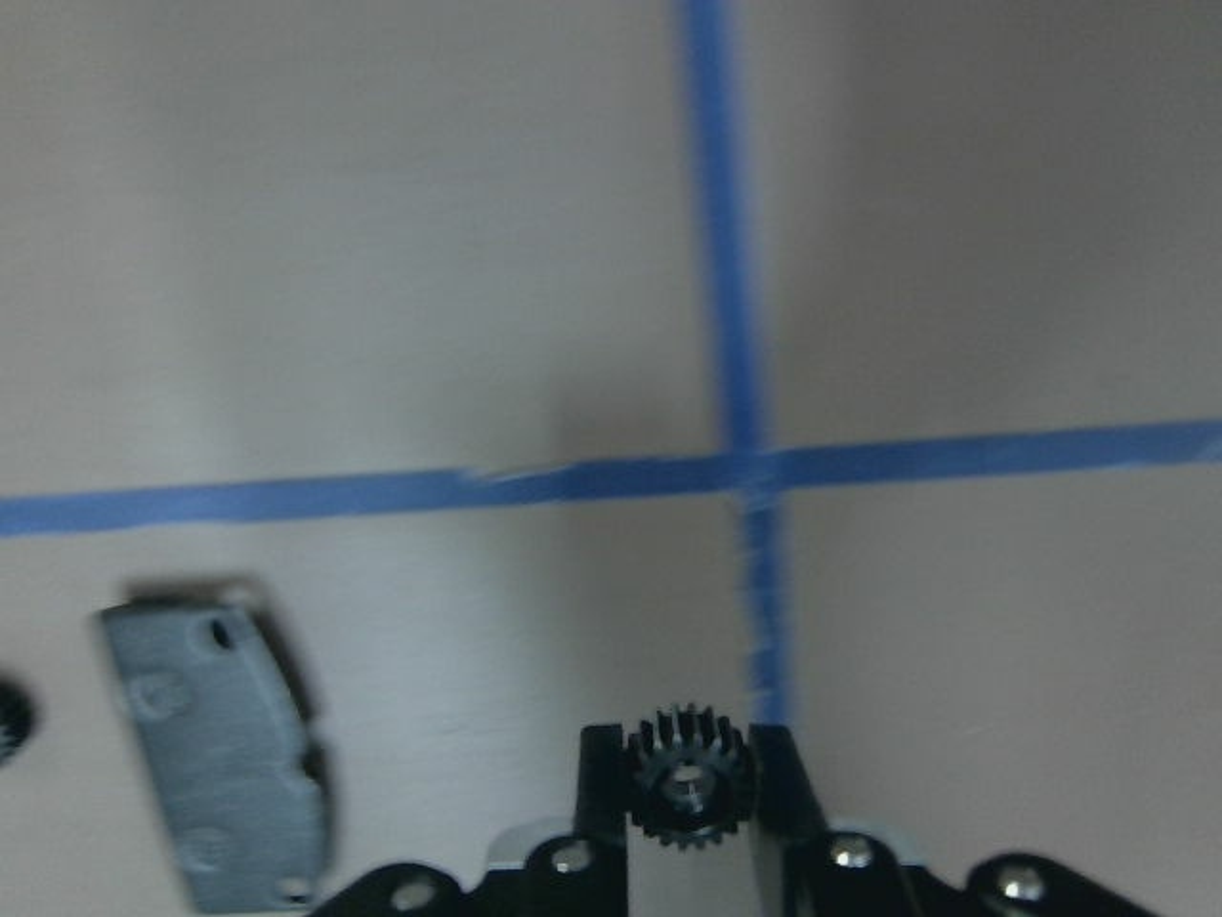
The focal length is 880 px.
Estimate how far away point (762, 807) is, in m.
0.137
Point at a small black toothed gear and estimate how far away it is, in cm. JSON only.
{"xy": [690, 759], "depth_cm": 14.2}
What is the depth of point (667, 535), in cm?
20.8
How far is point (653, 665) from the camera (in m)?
0.219
